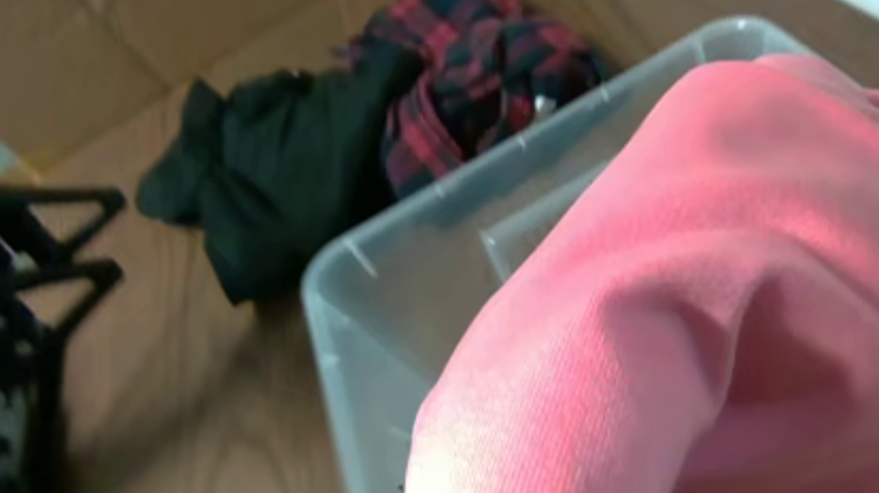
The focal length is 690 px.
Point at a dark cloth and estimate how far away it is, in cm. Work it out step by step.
Position in the image: (264, 177)
Edge pixels: (196, 224), (404, 49)
Size in the image = √((404 - 196)² + (224 - 49)²) = 272 px
Physical size ≈ 24.1 cm
Distance from the camera = focal length · physical size / size in the image = 690 · 24.1 / 272 = 61.1 cm
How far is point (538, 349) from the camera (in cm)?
7.9
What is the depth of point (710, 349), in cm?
8.9
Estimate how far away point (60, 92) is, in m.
0.86
